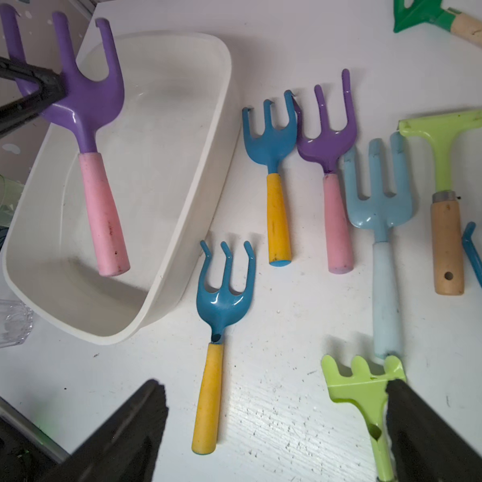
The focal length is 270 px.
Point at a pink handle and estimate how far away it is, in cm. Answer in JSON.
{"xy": [113, 263], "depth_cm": 19.8}
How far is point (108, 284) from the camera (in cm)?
38.6
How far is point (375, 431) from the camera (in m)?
0.244
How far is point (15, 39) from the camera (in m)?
0.183
